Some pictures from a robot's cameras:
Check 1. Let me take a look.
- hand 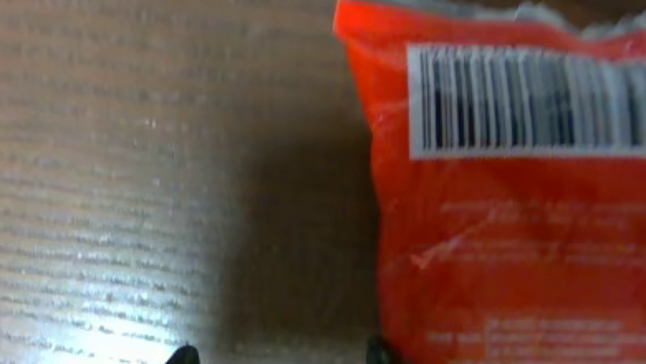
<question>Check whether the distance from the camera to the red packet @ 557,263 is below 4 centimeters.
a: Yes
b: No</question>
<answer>b</answer>
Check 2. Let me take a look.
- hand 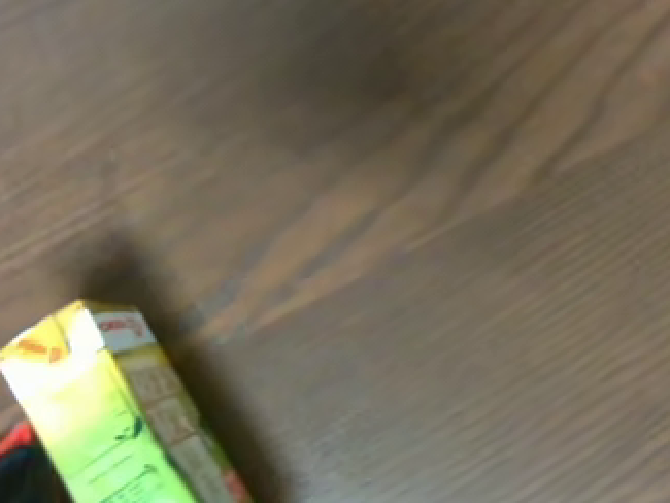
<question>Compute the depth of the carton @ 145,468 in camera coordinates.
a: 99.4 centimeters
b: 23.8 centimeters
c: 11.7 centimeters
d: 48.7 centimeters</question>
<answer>b</answer>
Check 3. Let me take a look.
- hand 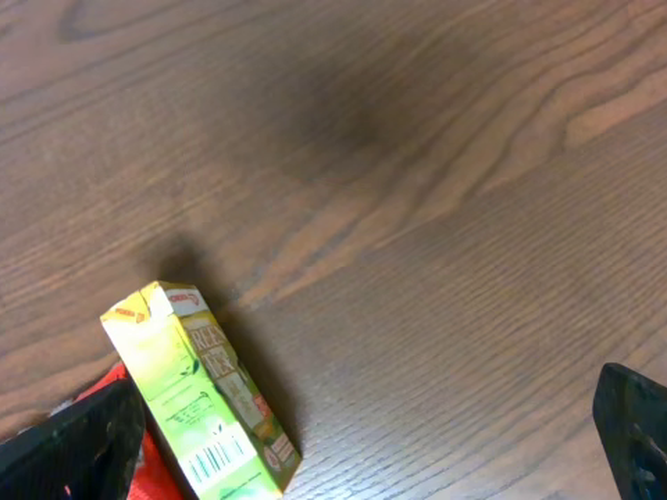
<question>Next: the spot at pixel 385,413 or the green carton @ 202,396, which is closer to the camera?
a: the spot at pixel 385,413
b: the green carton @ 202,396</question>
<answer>b</answer>
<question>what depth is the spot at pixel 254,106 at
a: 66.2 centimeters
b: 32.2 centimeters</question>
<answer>b</answer>
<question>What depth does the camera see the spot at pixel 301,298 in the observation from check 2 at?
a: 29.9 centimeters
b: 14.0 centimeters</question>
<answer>a</answer>
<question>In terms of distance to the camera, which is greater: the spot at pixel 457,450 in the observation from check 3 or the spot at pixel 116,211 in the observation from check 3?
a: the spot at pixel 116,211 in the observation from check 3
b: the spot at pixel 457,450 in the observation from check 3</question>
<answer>a</answer>
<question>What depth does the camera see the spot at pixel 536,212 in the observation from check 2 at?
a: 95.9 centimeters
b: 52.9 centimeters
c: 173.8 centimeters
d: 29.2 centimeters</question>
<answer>d</answer>
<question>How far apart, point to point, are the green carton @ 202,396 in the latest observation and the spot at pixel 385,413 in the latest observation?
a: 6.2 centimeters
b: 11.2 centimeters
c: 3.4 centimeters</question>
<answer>b</answer>
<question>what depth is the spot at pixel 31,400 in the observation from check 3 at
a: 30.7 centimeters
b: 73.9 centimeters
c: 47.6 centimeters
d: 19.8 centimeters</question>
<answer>a</answer>
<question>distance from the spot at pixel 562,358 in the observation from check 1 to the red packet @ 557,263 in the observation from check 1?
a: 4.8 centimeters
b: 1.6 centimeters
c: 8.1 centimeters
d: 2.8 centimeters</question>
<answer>b</answer>
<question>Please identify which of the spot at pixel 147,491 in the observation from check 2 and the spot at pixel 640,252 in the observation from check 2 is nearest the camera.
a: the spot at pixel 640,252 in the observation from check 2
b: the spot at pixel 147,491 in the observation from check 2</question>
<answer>b</answer>
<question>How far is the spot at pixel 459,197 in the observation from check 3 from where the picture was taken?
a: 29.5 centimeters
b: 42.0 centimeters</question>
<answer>a</answer>
